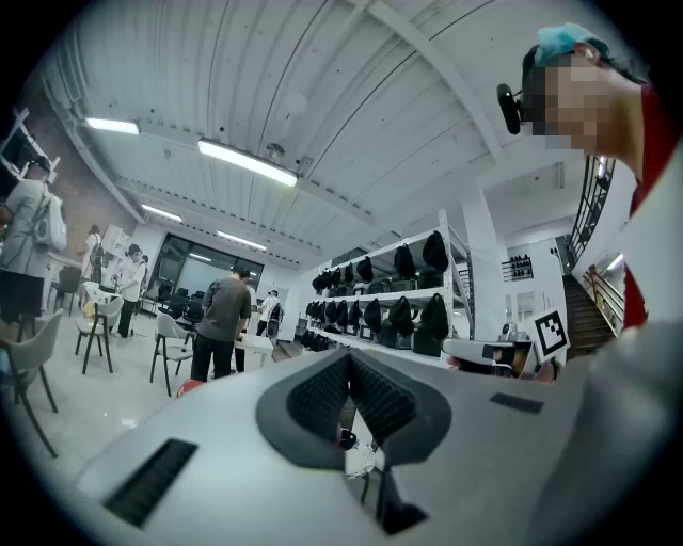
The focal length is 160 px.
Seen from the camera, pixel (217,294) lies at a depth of 4.3 feet.
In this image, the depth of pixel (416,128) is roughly 3.8 feet.
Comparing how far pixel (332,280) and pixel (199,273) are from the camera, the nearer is pixel (332,280).
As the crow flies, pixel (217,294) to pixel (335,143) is 6.5 feet.
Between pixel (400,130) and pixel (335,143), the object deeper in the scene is pixel (335,143).
